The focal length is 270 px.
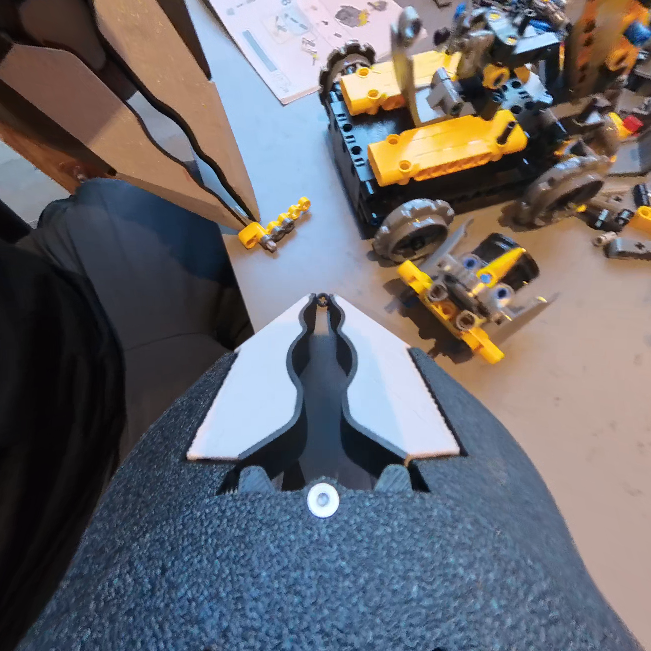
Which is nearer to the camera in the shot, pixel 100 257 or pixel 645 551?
pixel 645 551

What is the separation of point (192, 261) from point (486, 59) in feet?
0.915

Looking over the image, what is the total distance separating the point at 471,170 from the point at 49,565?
36.3 centimetres

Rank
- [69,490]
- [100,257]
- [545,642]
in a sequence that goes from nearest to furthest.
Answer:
[545,642], [69,490], [100,257]

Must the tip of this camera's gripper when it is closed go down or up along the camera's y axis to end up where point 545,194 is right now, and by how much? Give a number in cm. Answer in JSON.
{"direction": "up", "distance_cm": 5.0}

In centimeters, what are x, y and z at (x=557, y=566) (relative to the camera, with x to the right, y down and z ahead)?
(4.0, 4.1, 4.7)

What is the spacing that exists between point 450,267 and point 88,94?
15.7cm

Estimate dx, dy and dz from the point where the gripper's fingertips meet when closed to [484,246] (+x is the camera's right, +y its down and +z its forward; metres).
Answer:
(0.078, -0.024, -0.020)

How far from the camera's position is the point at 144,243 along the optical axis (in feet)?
0.938

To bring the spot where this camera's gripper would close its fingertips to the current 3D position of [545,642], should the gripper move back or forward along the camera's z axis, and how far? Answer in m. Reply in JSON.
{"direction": "back", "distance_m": 0.116}

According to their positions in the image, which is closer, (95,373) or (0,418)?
(0,418)

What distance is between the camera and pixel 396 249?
14.5 cm

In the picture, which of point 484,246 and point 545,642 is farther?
point 484,246

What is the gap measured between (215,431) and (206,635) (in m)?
0.037

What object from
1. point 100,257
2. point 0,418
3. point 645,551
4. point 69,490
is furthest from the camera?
point 100,257

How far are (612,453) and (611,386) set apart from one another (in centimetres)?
3.2

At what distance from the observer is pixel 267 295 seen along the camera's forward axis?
158 mm

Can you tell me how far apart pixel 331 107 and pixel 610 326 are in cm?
19.2

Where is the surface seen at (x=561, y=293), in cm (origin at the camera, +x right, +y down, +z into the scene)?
(12.9, -1.8, 15.0)

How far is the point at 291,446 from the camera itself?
0.071 meters

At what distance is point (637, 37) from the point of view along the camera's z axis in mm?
107

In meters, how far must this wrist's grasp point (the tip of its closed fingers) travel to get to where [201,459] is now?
0.105

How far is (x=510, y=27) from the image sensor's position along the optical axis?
115mm

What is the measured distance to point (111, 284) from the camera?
0.267 metres

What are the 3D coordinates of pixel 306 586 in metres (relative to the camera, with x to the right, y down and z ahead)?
(-0.003, 0.039, 0.041)

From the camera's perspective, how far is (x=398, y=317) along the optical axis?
0.493ft

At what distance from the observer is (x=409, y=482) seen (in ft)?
0.190
